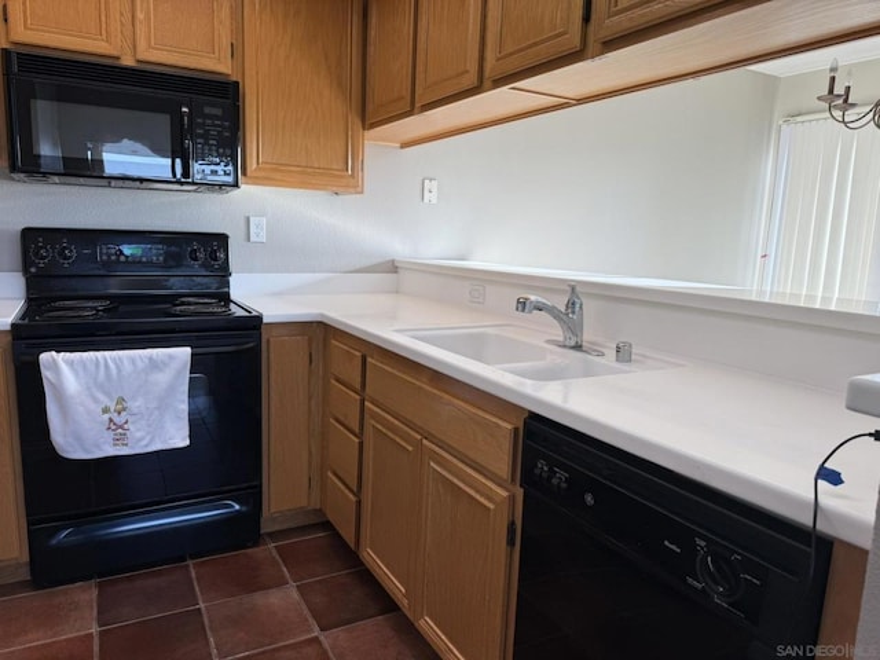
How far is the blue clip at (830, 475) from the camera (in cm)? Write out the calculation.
Edges: (818, 471), (844, 481)
Real span ~ 3.5 cm
Span in the image = sqrt((844 - 818)**2 + (481 - 471)**2) = 28 px
Focal length ~ 620 px
Distance = focal length * real span / span in the image = 620 * 3.5 / 28 = 77.5 cm
